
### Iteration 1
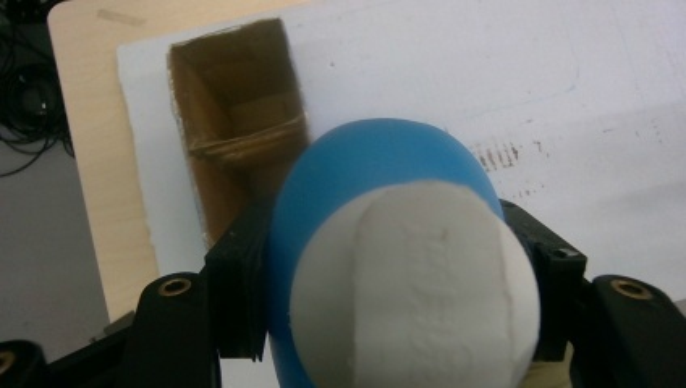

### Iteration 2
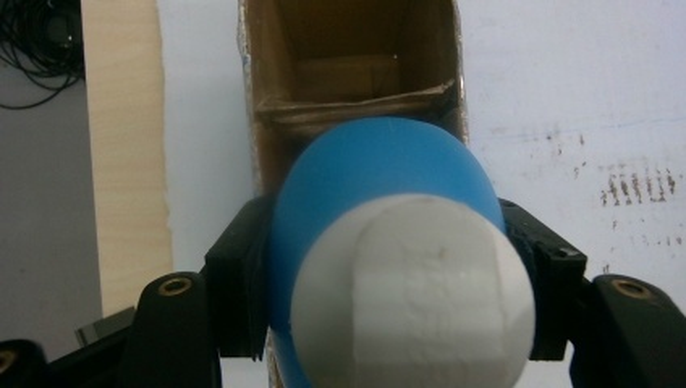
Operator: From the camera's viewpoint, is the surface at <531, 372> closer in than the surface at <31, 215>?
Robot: Yes
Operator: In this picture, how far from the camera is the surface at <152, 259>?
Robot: 354 mm
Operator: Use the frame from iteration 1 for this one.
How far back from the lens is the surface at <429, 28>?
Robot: 470 mm
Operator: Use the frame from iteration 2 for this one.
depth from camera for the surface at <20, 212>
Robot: 1052 mm
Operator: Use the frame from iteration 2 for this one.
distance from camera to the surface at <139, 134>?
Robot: 358 mm
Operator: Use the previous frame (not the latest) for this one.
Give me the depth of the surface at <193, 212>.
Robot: 453 mm
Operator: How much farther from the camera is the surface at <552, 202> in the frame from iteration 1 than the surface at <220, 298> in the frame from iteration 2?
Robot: 384 mm
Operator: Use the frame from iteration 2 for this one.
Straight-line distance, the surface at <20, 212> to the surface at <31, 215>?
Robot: 36 mm
